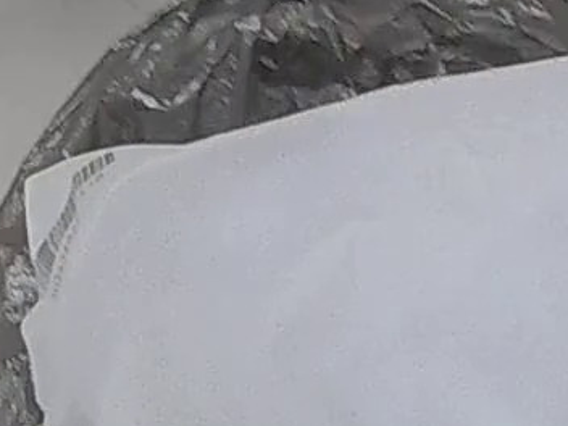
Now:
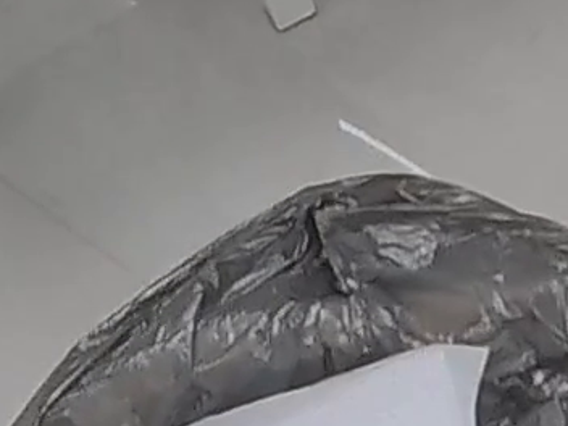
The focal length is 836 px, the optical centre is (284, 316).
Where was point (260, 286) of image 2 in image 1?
[241, 1]
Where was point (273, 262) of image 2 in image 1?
out of view
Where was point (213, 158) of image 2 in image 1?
out of view
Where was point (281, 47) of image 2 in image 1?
out of view
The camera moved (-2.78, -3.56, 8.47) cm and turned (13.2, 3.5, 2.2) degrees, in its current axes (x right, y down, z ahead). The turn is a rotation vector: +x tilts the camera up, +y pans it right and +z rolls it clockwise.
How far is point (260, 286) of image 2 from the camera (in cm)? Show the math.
Same point in image 1: (241, 1)
Lens distortion: too large to triangulate
Estimated depth ≈ 20.3 cm
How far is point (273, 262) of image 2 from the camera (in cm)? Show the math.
Same point in image 1: out of view, so can't triangulate
Estimated depth ≈ 20.7 cm
